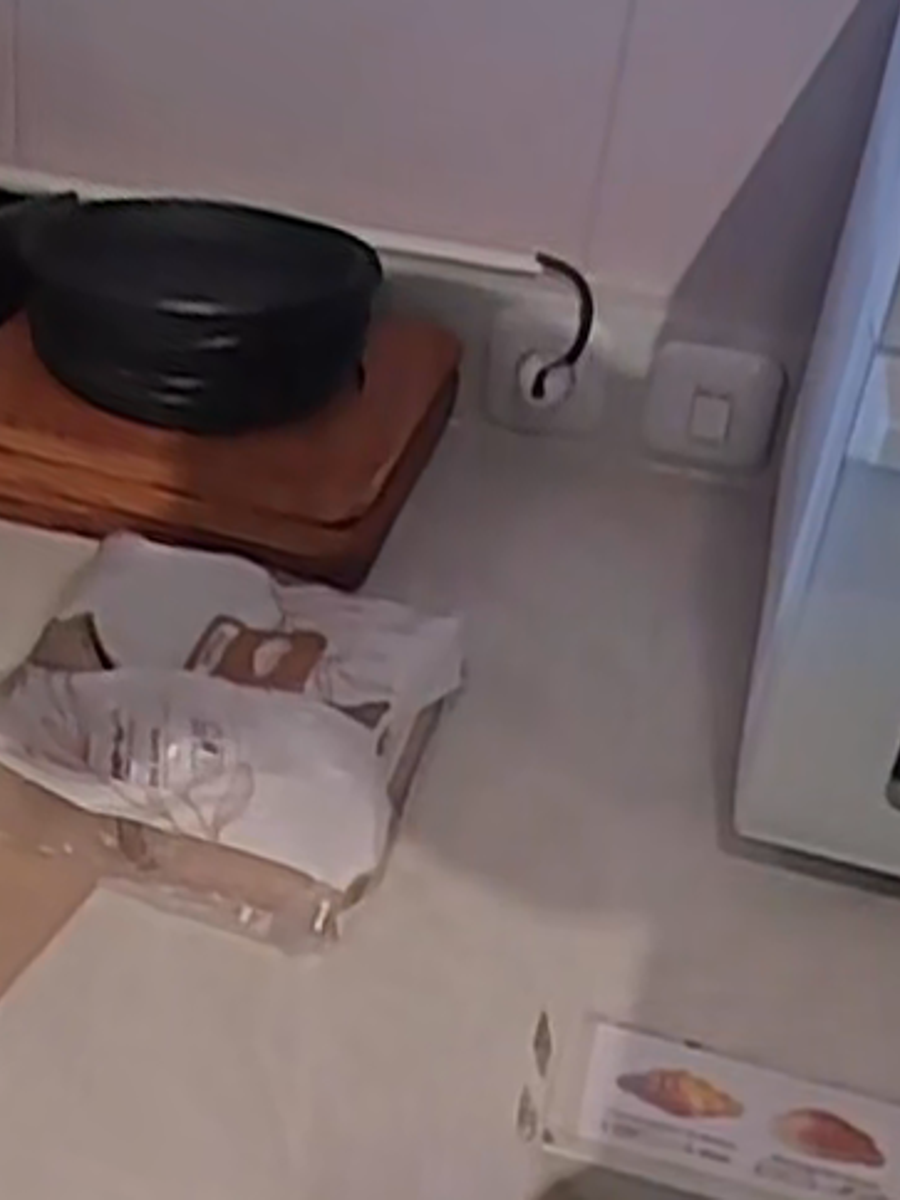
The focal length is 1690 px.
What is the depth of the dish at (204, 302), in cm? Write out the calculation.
Endpoints: (27, 295), (367, 337)
Physical size ≈ 20.2 cm
Size in the image = √((367 − 27)² + (337 − 295)²) = 343 px
Distance = focal length × physical size ÷ size in the image = 1690 × 20.2 ÷ 343 = 99.5 cm
